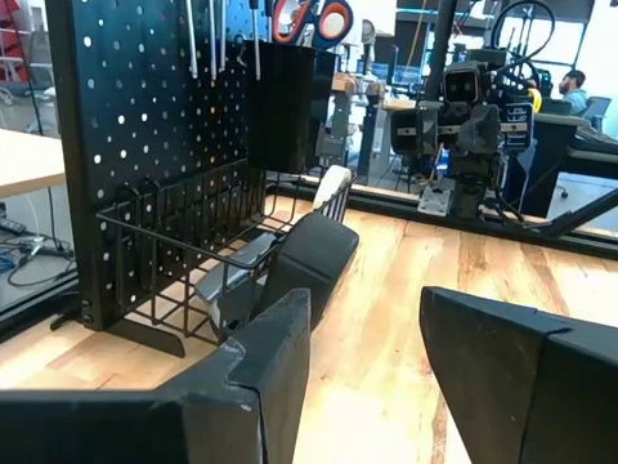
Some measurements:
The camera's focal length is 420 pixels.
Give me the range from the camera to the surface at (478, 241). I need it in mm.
622mm
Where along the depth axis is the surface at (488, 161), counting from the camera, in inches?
26.6in
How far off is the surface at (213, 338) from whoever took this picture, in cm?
36.8cm
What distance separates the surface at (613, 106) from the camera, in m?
3.749m
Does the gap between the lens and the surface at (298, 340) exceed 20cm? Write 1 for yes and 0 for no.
0
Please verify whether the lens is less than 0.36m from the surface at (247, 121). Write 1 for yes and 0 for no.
0
